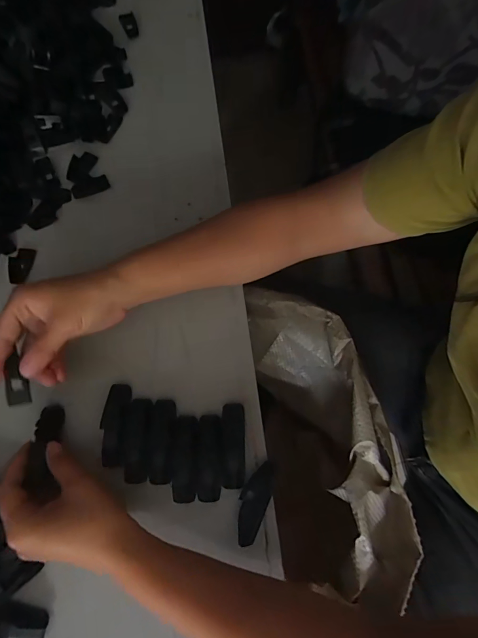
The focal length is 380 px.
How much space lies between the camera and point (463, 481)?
42.9cm

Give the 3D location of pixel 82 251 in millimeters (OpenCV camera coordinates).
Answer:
(-170, -73, 417)

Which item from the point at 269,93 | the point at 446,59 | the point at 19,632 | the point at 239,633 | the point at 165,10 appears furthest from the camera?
the point at 269,93

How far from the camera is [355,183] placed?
12.47 inches

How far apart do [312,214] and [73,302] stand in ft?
0.73

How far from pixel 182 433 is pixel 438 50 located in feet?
2.62

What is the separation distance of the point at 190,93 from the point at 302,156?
2.599 feet

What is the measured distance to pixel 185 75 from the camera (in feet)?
1.62

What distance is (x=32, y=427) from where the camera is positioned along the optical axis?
0.36 m

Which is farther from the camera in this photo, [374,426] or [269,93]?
[269,93]

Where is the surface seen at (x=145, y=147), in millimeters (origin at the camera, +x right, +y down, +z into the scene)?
(-112, -205, 459)

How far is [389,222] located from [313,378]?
288 mm

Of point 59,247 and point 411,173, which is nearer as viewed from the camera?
point 411,173

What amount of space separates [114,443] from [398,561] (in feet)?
1.07

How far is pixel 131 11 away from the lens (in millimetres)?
506

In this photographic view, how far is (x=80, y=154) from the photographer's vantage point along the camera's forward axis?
0.45 m

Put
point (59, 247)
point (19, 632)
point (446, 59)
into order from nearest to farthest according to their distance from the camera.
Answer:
1. point (19, 632)
2. point (59, 247)
3. point (446, 59)

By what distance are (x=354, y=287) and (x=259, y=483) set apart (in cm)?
36.9

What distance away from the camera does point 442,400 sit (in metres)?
0.46

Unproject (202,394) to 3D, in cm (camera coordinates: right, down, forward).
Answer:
(-3.7, 7.4, 37.8)

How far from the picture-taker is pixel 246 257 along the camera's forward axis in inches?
14.70

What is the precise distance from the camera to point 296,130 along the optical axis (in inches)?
45.63

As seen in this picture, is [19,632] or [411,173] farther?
[19,632]
